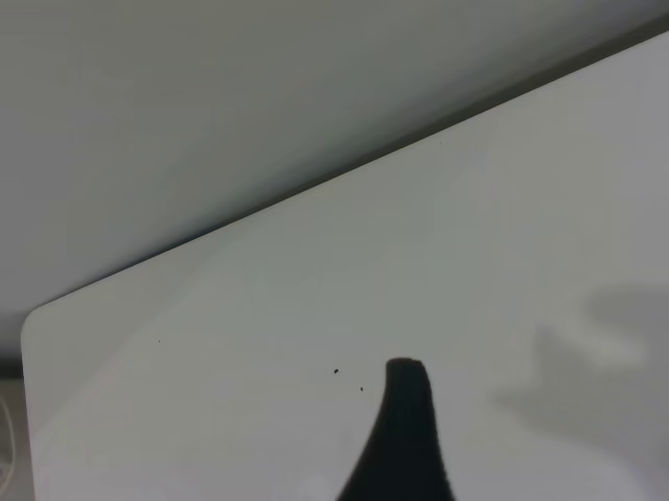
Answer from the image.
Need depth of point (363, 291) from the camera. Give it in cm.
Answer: approx. 52.0 centimeters
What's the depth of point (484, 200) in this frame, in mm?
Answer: approx. 474 millimeters
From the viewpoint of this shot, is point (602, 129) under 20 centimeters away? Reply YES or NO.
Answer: NO
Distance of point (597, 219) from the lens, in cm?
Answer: approx. 42.9 centimeters
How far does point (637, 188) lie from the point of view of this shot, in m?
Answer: approx. 0.423 meters
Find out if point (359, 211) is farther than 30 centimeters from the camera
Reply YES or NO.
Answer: YES
